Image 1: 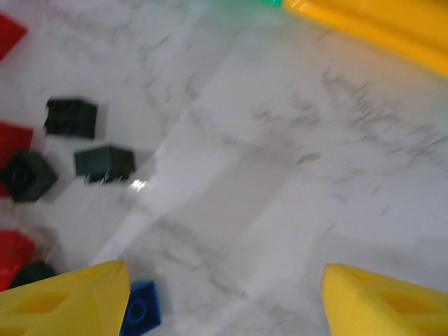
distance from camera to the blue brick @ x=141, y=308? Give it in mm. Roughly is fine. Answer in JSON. {"answer_mm": 193}
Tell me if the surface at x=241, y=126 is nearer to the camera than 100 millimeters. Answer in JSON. {"answer": false}
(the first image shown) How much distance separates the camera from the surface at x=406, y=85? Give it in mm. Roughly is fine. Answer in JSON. {"answer_mm": 181}
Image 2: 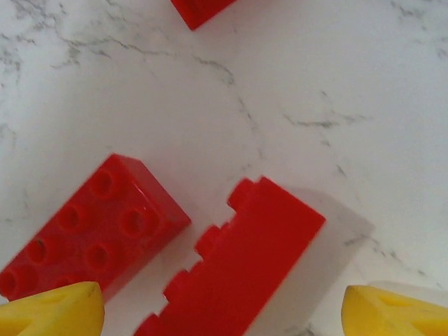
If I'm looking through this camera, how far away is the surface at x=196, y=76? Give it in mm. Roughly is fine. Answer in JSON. {"answer_mm": 124}
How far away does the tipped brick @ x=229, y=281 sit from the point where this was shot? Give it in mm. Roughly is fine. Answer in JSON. {"answer_mm": 82}
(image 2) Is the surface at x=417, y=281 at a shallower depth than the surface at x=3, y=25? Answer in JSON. {"answer": true}
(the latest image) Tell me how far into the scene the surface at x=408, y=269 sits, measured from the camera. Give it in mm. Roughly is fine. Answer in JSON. {"answer_mm": 100}
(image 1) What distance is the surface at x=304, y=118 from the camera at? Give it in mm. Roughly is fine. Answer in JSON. {"answer_mm": 194}
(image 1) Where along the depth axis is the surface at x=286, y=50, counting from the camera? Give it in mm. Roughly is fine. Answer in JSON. {"answer_mm": 200}
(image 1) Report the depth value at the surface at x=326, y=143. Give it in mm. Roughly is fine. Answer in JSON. {"answer_mm": 190}
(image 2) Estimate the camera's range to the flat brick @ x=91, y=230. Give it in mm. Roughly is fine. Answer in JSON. {"answer_mm": 104}
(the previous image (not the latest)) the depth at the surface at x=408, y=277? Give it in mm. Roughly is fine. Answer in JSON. {"answer_mm": 173}
